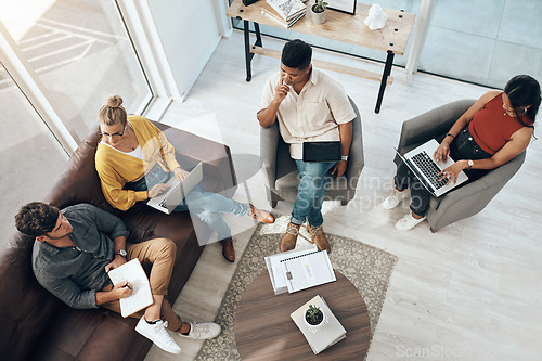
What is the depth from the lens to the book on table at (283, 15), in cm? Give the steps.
Opposite edges: (261, 12), (306, 12)
True size across the view ≈ 32.4 cm
Apparent size = 306 - 261 = 45 px
Focal length ≈ 410 px
Depth = focal length × true size / apparent size = 410 × 32.4 / 45 = 295.2 cm
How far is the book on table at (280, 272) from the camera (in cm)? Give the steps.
Opposite edges: (265, 263), (317, 250)
True size across the view ≈ 29.5 cm
Apparent size = √((317 - 265)² + (263 - 250)²) = 54 px
Depth = focal length × true size / apparent size = 410 × 29.5 / 54 = 224.0 cm
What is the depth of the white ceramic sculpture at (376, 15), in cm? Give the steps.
Opposite edges: (380, 5), (369, 29)
True size across the view ≈ 18.5 cm
Apparent size = √((380 - 369)² + (29 - 5)²) = 26 px
Depth = focal length × true size / apparent size = 410 × 18.5 / 26 = 291.7 cm
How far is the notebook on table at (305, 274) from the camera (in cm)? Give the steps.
Opposite edges: (285, 277), (331, 264)
True size across the view ≈ 26.0 cm
Apparent size = √((331 - 285)² + (277 - 264)²) = 48 px
Depth = focal length × true size / apparent size = 410 × 26.0 / 48 = 222.1 cm
